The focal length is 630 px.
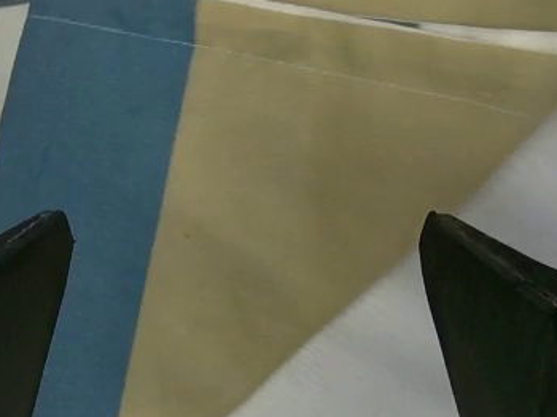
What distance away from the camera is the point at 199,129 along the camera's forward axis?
0.792 ft

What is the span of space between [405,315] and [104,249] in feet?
0.395

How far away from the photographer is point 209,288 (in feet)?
0.824

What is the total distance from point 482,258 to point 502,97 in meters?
0.132

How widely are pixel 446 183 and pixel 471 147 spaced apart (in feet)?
0.053

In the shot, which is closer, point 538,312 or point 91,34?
point 538,312

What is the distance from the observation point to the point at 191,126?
0.793 ft

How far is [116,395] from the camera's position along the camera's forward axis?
0.264 m

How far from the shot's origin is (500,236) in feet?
0.769

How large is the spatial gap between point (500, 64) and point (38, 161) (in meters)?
0.182

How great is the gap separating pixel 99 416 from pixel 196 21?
16.7cm

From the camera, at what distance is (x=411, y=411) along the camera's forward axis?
24.9cm

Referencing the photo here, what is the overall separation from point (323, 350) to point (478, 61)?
0.402 ft

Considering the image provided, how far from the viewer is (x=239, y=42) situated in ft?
0.769

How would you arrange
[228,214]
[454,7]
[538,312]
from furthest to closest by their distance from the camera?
[228,214] > [454,7] > [538,312]

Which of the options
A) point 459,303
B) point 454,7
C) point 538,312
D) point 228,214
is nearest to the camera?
point 538,312

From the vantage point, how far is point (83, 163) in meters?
0.248

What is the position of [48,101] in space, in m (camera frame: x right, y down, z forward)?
(-0.093, -0.043, 0.245)

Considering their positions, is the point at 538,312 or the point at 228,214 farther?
the point at 228,214

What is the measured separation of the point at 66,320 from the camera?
10.29 inches

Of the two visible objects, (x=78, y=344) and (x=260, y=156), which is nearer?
(x=260, y=156)

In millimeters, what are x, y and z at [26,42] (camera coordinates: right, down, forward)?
(-103, -67, 243)

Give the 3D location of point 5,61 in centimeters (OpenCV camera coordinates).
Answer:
(-11.2, -6.0, 24.6)
